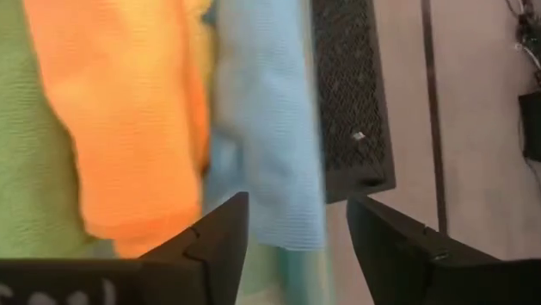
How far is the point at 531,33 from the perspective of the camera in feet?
6.814

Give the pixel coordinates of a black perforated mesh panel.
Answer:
[348,92]

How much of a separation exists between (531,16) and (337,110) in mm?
2524

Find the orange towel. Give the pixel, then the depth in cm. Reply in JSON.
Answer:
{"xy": [125, 109], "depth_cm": 12.8}

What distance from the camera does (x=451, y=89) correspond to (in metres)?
1.694

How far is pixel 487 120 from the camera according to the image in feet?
5.993

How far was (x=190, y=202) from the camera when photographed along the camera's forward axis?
136 millimetres

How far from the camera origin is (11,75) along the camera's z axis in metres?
0.124

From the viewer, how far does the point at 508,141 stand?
6.278ft

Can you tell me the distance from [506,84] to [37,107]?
2581mm

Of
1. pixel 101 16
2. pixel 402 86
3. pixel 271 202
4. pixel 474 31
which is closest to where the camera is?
pixel 101 16

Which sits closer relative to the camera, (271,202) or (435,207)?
(271,202)

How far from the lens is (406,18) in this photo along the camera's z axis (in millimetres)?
1570

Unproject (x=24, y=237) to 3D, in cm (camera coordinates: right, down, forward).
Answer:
(-11.0, 3.8, 12.4)

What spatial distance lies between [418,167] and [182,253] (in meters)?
1.690

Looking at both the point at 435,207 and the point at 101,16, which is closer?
the point at 101,16

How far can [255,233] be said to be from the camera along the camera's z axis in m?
0.166

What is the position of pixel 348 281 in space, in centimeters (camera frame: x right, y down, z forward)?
(35.5, 58.2, 125.9)

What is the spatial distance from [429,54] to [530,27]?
3.705ft
